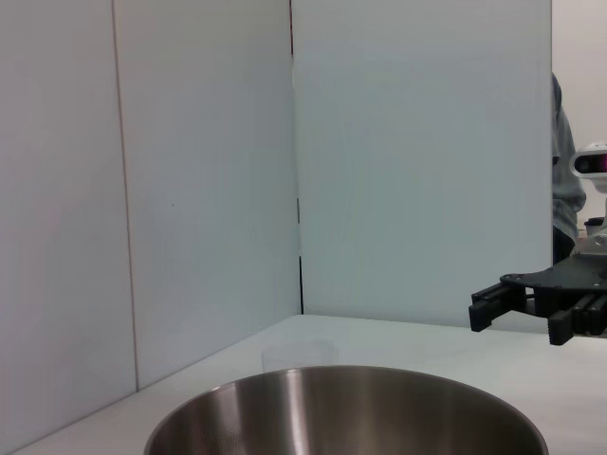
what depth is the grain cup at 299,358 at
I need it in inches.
It's about 30 inches away.
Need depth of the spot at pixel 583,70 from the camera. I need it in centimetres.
About 226 centimetres from the camera.
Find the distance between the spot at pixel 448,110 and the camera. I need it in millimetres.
It's 888 millimetres away.
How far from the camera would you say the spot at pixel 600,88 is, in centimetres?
The spot at pixel 600,88 sits about 224 centimetres away.
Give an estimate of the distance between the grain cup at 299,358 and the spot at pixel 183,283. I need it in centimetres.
18 centimetres
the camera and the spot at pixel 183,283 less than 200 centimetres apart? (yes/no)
yes
